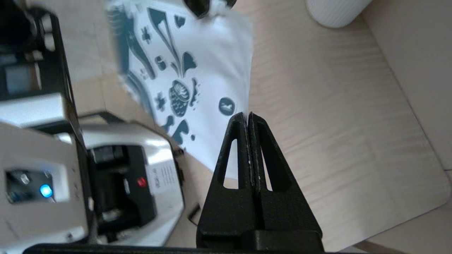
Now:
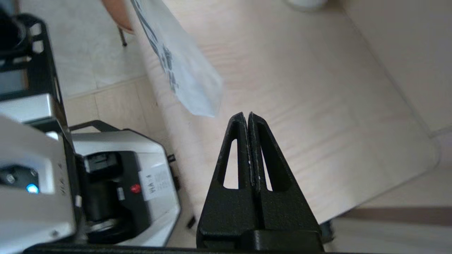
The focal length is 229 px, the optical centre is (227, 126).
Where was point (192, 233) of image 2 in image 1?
[194, 227]
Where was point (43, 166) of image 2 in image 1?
[57, 171]
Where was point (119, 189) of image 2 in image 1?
[125, 182]
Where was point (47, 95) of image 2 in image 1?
[59, 95]
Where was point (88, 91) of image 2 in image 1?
[93, 78]
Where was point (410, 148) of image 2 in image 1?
[424, 183]
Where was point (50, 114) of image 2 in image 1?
[62, 116]
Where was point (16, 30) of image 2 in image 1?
[28, 24]
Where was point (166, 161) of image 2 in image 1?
[172, 157]
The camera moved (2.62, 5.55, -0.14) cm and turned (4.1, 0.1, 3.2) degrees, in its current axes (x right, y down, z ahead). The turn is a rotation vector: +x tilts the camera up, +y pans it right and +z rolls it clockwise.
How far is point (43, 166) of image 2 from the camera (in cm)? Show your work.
Same point in image 1: (57, 171)
Lens distortion: small
With the camera's turn undone = (57, 171) rotated by (-4.1, -0.1, -3.2) degrees = (57, 198)
Disparity in y = 198 − 166 = 32 px
Pixels from centre = 198 − 126 = 72 px
Depth = (focal length × move down − pixels from centre × move ahead) ÷ disparity = (229 × 5.55 − 72 × (-0.14)) ÷ 32 = (1270.95 − (-10.08)) ÷ 32 = 1281.03 ÷ 32 = 40.0 cm
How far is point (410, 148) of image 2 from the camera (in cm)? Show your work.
Same point in image 1: (424, 183)
Lens distortion: small
With the camera's turn undone = (424, 183) rotated by (-4.1, -0.1, -3.2) degrees = (430, 189)
Disparity in y = 189 − 148 = 41 px
Pixels from centre = 189 − 126 = 63 px
Depth = (focal length × move down − pixels from centre × move ahead) ÷ disparity = (229 × 5.55 − 63 × (-0.14)) ÷ 41 = (1270.95 − (-8.82)) ÷ 41 = 1279.77 ÷ 41 = 31.2 cm
